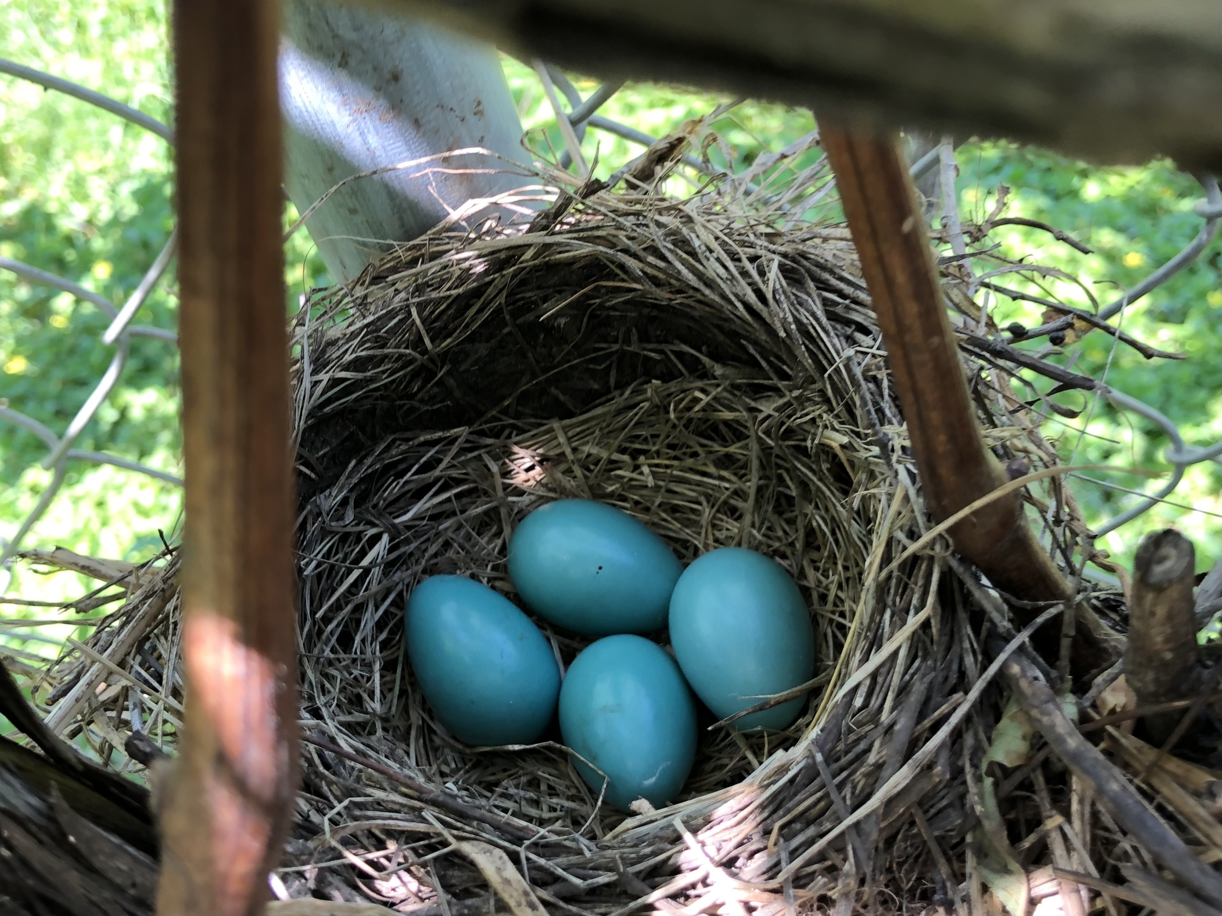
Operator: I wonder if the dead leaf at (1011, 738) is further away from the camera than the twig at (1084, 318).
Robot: No
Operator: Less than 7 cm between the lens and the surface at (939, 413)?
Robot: No
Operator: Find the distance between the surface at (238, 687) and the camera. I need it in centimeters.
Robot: Depth: 10.8 cm.
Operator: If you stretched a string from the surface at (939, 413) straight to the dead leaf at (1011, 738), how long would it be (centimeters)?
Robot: Approximately 4.9 cm.
